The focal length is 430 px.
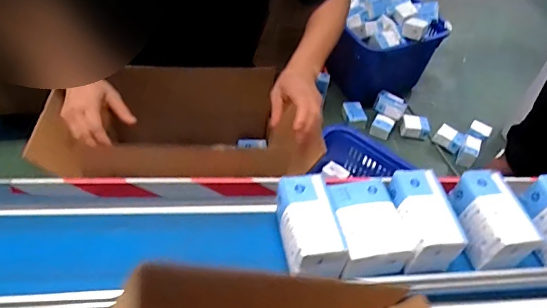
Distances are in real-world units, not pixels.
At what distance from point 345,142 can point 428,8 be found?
840mm

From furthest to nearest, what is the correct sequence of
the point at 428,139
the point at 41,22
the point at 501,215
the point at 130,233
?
the point at 428,139 → the point at 41,22 → the point at 130,233 → the point at 501,215

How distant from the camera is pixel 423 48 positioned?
184.4 centimetres

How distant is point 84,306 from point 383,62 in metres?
1.613

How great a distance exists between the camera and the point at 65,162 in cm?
65.3

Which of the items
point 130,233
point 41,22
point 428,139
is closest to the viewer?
point 130,233

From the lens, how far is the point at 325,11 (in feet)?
2.321

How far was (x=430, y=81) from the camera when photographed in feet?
6.734

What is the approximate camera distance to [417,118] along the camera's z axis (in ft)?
6.232

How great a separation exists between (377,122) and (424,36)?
405mm

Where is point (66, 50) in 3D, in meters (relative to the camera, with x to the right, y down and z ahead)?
(-0.811, -0.405, 1.681)

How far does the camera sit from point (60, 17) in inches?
63.12

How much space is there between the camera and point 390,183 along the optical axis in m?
0.623

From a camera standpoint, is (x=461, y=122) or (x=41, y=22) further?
(x=461, y=122)

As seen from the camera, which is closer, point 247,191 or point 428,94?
point 247,191

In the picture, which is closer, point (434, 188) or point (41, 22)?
point (434, 188)

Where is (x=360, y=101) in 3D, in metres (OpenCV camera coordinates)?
(0.405, -0.244, 1.993)

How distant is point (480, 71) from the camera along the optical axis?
227.4cm

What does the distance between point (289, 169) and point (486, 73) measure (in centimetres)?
196.8

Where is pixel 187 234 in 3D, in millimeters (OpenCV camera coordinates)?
(-137, 128, 685)

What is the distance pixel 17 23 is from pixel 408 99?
1.681m

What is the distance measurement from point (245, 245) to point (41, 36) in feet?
4.433

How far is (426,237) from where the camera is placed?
1.851 feet
